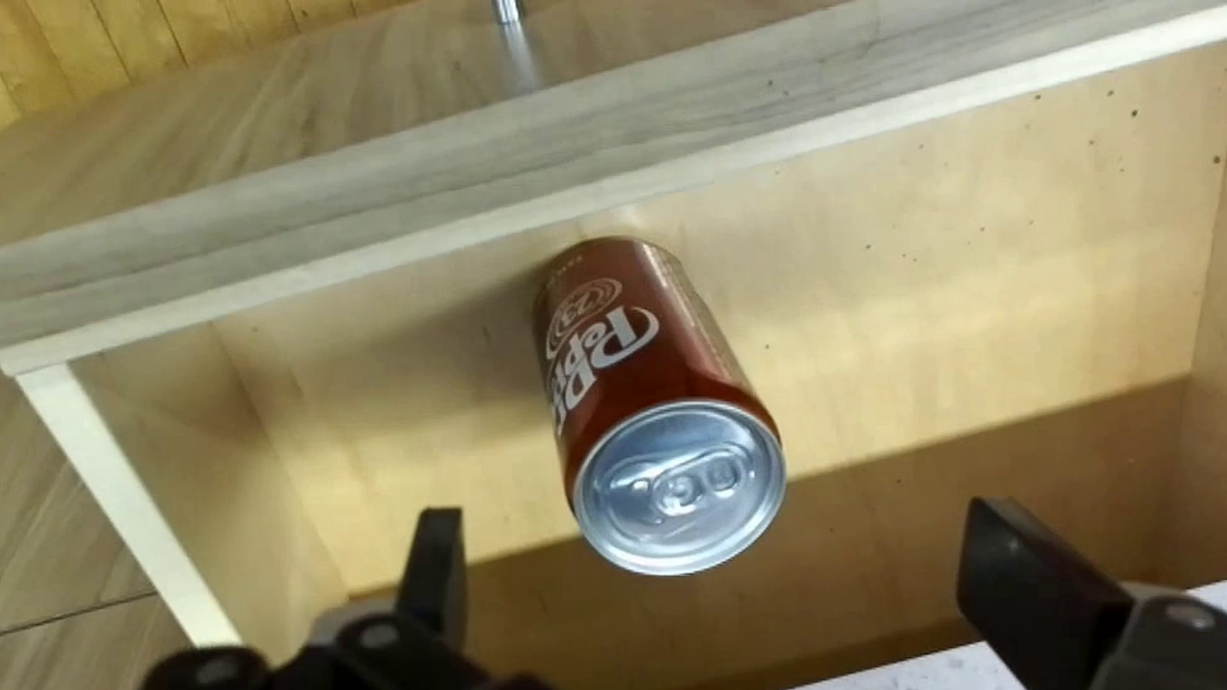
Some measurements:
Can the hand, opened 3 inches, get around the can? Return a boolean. True
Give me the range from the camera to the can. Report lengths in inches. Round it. Close to 9 inches.
